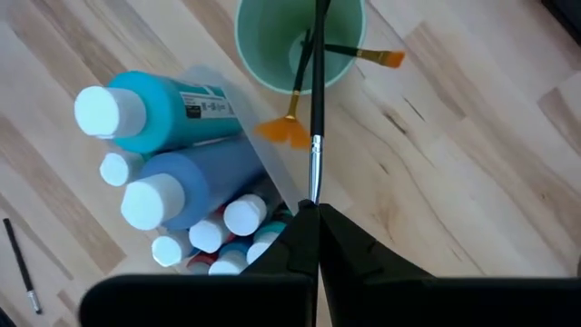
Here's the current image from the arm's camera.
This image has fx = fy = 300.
Query: For this photo, is pixel column 262, row 169 or pixel column 104, row 151 closer to the camera?
Result: pixel column 262, row 169
Query: For this image, determine the depth of pixel column 121, row 94. In centimeters, please. Just the number.
Result: 15.6
Query: Of the two, pixel column 494, row 104 and the green cup at column 264, row 54, which is closest to the camera?
Result: green cup at column 264, row 54
Query: Estimate the distance from the camera to pixel column 15, row 146. In centimeters, please. Just the number.
Result: 37.4
Query: Find the distance between pixel column 429, row 104 and the camera. In centimeters, please. Just the number.
Result: 27.0
Query: how far apart pixel column 429, row 104 and the green cup at column 264, row 54
In centimeters, please. Just the number.
Result: 15.8
Query: How far back from the lens is pixel column 516, row 85 (centimeters)? Just the number.
Result: 25.4
Query: So how far is pixel column 121, row 94 from pixel column 516, row 85 (centimeters)? Just the number.
Result: 30.5
